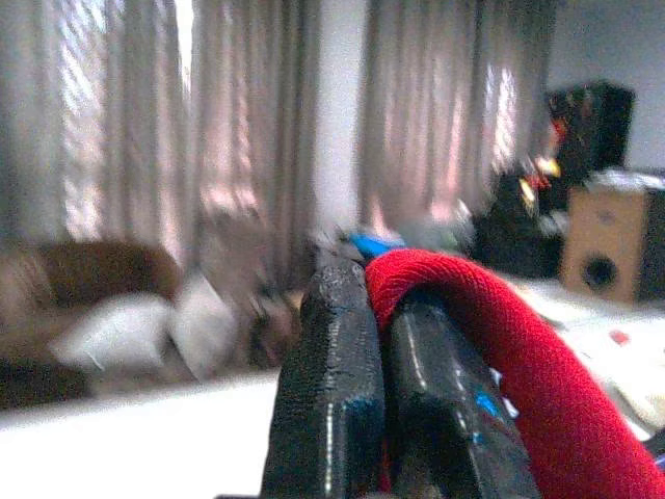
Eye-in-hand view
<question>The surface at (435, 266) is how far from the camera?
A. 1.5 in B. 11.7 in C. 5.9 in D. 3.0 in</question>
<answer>D.</answer>
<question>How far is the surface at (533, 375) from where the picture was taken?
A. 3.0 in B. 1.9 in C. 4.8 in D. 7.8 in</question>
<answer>A.</answer>
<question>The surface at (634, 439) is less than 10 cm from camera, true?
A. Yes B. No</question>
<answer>A.</answer>
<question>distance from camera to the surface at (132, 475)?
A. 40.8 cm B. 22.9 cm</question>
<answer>A.</answer>
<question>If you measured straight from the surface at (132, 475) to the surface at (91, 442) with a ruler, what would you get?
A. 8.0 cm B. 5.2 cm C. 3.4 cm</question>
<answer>A.</answer>
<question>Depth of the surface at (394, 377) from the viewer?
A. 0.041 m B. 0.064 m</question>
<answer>B.</answer>
